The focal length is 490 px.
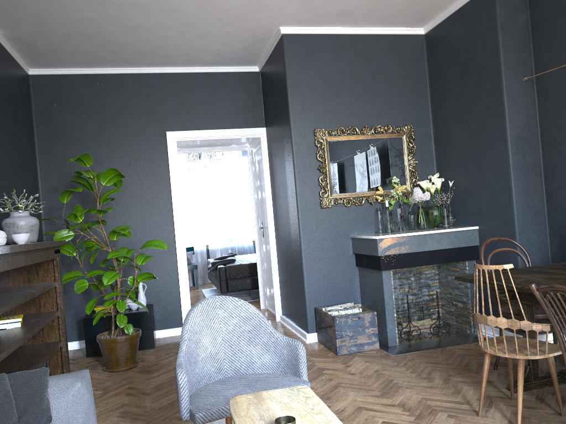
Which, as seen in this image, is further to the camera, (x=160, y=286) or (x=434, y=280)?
(x=160, y=286)

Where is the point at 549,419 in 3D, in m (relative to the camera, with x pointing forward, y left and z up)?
(2.60, -1.41, -1.06)

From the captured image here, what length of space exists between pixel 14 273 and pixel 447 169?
13.0 ft

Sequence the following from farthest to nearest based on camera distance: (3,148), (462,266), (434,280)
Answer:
(434,280) → (462,266) → (3,148)

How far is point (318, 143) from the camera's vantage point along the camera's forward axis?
4686 mm

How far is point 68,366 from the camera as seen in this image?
3899 millimetres

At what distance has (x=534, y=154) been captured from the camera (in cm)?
400

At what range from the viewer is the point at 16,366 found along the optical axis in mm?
3213

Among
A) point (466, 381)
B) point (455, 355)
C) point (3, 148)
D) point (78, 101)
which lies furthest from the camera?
point (78, 101)

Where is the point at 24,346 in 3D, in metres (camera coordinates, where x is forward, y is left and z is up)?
(3.82, 2.02, -0.99)

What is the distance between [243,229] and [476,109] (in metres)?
6.58

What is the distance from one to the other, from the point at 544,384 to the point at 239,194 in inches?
306

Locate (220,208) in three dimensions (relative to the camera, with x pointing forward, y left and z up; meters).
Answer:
(10.18, 1.30, 0.23)

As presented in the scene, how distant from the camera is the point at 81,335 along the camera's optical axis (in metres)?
5.26

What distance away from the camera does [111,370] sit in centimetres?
419

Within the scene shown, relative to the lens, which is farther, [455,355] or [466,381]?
[455,355]

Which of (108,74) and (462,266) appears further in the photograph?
(108,74)

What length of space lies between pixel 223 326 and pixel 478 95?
3113mm

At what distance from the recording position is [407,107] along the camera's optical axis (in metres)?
4.95

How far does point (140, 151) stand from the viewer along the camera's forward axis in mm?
5436

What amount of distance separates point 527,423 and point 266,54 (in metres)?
4.20

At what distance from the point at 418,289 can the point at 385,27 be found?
263cm

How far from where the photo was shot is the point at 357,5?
4304 millimetres
